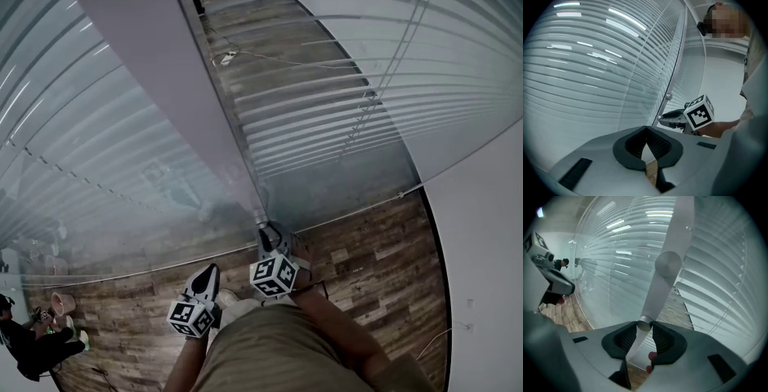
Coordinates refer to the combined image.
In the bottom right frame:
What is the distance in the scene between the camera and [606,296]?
21.5cm

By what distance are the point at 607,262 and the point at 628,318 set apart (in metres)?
0.211

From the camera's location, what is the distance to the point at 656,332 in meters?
0.086

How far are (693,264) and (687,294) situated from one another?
0.056 meters

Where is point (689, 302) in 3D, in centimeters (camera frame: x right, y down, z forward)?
(8.7, 1.9, 9.7)

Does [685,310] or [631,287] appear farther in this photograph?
[631,287]

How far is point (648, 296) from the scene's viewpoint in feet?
0.353

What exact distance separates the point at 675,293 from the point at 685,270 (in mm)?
48

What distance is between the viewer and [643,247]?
11.0 centimetres

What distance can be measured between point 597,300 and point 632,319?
0.233 meters

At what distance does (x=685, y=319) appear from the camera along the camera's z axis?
0.367 ft

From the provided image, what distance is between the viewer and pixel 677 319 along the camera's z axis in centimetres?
11.9

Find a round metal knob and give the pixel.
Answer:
(667,264)

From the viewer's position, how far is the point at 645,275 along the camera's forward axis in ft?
0.411

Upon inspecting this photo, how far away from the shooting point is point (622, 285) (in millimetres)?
162

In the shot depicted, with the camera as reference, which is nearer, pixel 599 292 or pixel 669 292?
pixel 669 292

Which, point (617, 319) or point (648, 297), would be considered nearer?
point (648, 297)

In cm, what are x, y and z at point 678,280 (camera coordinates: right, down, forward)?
(6.3, -2.4, 9.7)
